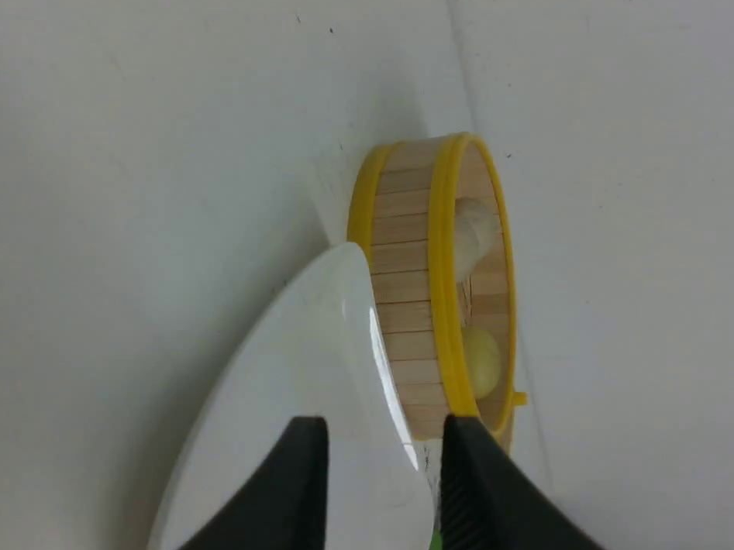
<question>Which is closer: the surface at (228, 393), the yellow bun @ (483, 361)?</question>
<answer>When the surface at (228, 393) and the yellow bun @ (483, 361) are compared by distance to the camera, the closer is the surface at (228, 393).</answer>
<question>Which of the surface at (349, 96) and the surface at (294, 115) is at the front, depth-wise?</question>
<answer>Of the surface at (294, 115) and the surface at (349, 96), the one nearer the lens is the surface at (294, 115).</answer>
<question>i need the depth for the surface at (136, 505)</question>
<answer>In this image, the depth of the surface at (136, 505) is roughly 23.8 cm.</answer>
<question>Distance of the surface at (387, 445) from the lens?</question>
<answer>The photo places the surface at (387, 445) at a depth of 45.4 cm.</answer>
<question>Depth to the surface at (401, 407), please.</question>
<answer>The surface at (401, 407) appears at a camera distance of 45.7 cm.</answer>
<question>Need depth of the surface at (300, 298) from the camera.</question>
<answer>Measured from the camera, the surface at (300, 298) is 35.1 cm away.</answer>
